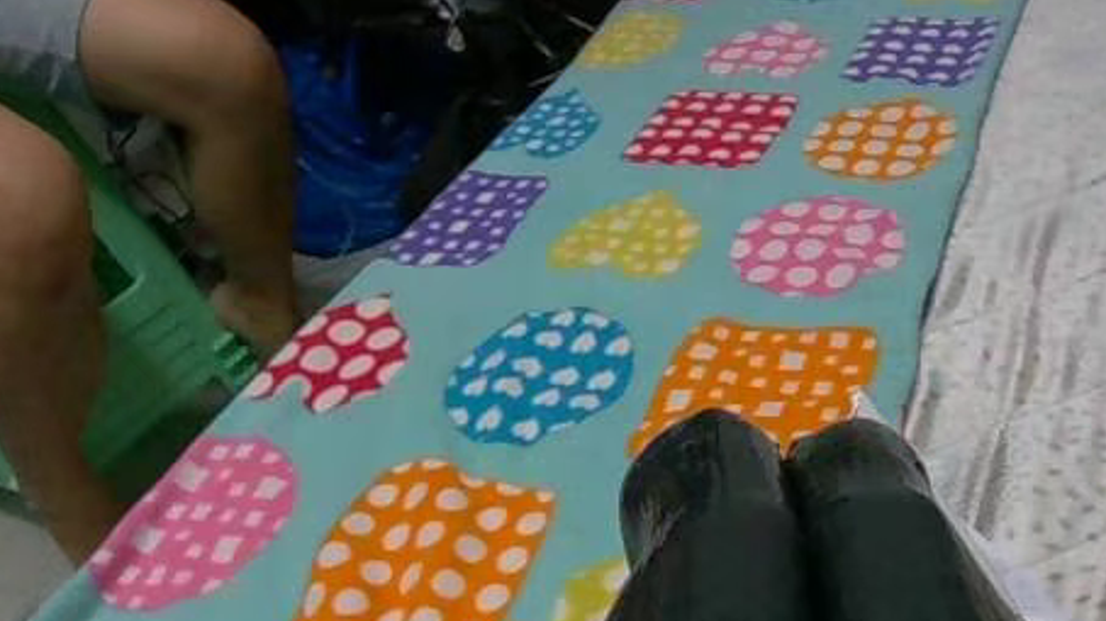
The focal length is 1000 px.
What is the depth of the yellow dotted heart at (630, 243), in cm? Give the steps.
Real span ≈ 11.2 cm
Opposite edges: (565, 267), (696, 221)
Apparent span = sqrt((696 - 565)^2 + (267 - 221)^2) = 139 px
Depth = focal length * real span / apparent span = 1000 * 11.2 / 139 = 80.6 cm
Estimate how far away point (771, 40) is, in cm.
101.7
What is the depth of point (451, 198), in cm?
88.2
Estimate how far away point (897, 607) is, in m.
0.067
